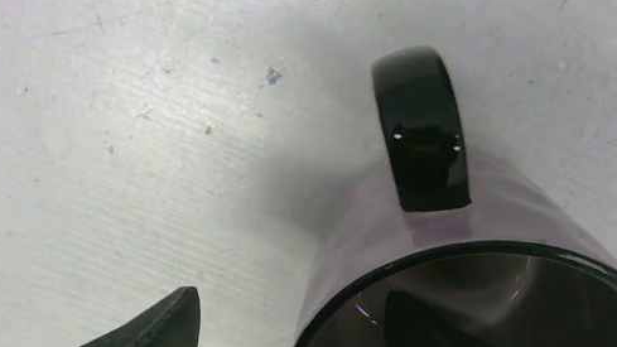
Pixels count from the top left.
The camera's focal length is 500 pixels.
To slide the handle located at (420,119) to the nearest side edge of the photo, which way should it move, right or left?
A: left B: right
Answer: B
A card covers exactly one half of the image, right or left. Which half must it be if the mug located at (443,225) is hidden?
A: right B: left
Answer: A
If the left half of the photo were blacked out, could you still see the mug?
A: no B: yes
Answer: B
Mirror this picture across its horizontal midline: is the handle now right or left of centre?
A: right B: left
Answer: A
